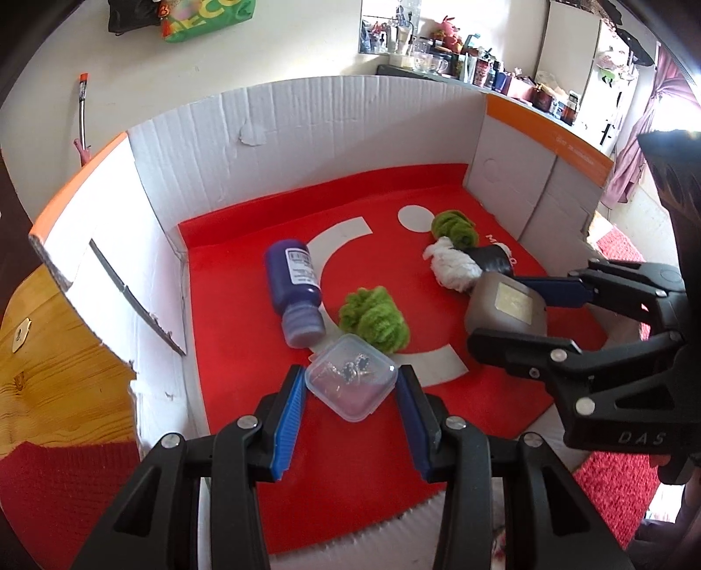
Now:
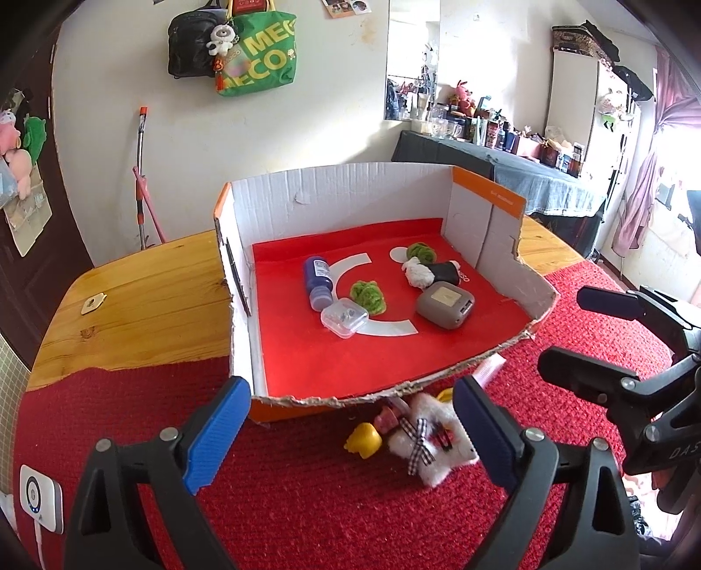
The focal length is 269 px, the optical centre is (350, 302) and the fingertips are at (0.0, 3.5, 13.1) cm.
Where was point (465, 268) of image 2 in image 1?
[508, 243]
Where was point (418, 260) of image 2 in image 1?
[450, 242]
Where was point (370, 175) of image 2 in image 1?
[367, 94]
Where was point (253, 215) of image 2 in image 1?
[169, 176]
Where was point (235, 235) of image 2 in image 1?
[146, 214]
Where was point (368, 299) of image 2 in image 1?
[380, 329]
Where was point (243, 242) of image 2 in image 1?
[163, 222]
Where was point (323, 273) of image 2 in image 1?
[304, 277]
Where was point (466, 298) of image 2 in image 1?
[539, 305]
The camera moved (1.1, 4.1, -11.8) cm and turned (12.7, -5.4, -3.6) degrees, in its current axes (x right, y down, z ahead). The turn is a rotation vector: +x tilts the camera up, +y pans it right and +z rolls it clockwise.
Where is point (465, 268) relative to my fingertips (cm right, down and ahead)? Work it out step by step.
In image 1: (508, 243)
Lens distortion: too large to triangulate
Depth ≈ 30.5 cm
Right of the camera ≈ 14.0 cm
Down from the camera ≈ -4.1 cm
Offset = (right, down, depth) - fingertips = (14.0, -4.1, 30.5) - (0.0, 3.5, 13.1) = (14.0, -7.6, 17.4) cm
Between the fingers? no
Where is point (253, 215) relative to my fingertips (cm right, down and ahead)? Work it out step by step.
In image 1: (169, 176)
Lens distortion: too large to triangulate
Depth ≈ 27.1 cm
Right of the camera ≈ -10.7 cm
Down from the camera ≈ -9.5 cm
Offset = (right, down, depth) - fingertips = (-10.7, -9.5, 27.1) - (0.0, 3.5, 13.1) = (-10.7, -13.0, 14.0) cm
Between the fingers? no
